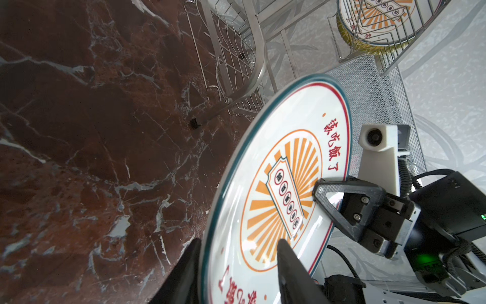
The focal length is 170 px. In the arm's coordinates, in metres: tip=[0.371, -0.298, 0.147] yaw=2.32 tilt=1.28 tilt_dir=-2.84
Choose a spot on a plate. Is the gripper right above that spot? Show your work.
Plate: pixel (294, 146)
Where the gripper would land: (118, 259)
Gap right in the picture ≈ 0.033 m
Gap up in the picture ≈ 0.071 m
Picture right, in the arm's axes = (cos(yaw), sin(yaw)) = (cos(2.32), sin(2.32)) = (-0.681, 0.732)
Picture up, in the arm's axes = (-sin(yaw), cos(yaw)) = (-0.732, -0.681)
Move = gap right · picture right + gap up · picture up = 0.033 · (-0.681, 0.732) + 0.071 · (-0.732, -0.681) = (-0.074, -0.024) m
Target = tip + move = (0.371, -0.298) + (-0.074, -0.024) = (0.297, -0.322) m
Length of the move = √((-0.074)² + (-0.024)²) = 0.078 m
Lined up (within 0.02 m)? 0.078 ≥ 0.02, so no
